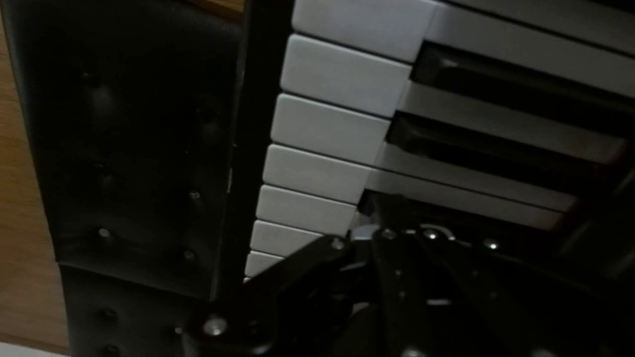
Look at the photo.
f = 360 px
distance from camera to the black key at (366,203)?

Approximately 17.5 centimetres

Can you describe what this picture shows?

A dim, sideways view of piano-style black and white keys beside a black tufted seat, with dark gripper parts in the foreground.

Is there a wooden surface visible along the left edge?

Yes, there is.

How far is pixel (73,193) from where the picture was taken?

Approximately 55.8 centimetres

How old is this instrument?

I can't tell its age from the photo.

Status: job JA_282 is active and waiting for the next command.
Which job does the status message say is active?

JA_282

